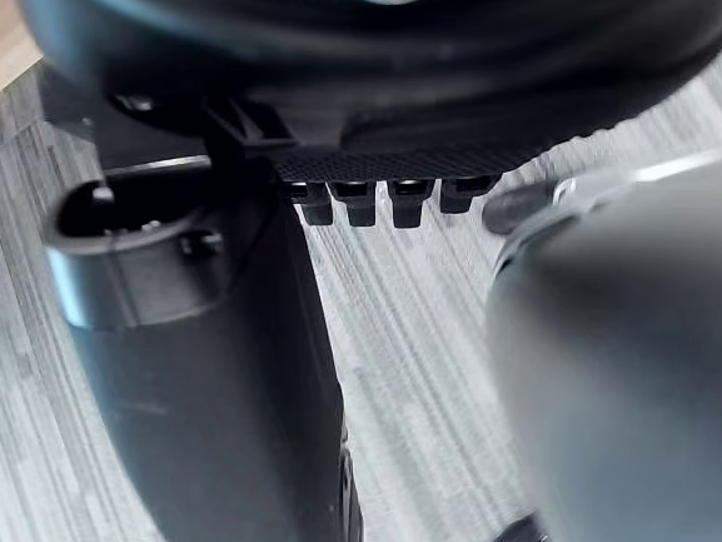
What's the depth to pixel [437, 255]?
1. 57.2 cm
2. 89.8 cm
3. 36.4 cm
1

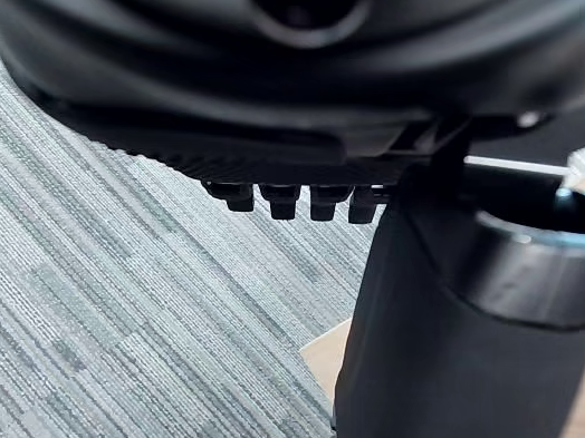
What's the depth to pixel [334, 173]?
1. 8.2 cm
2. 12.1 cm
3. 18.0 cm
1

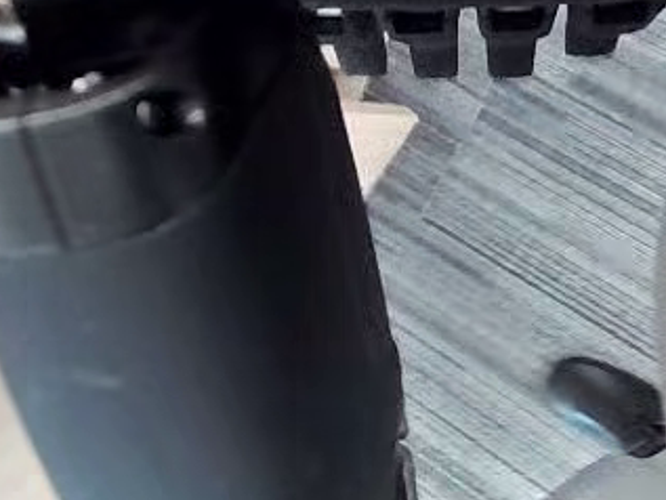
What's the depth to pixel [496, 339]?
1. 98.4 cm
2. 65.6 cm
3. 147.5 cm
2

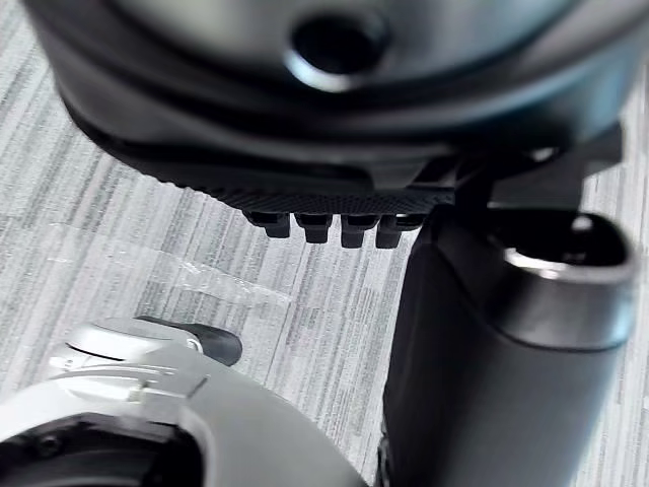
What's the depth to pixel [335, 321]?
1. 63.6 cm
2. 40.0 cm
1

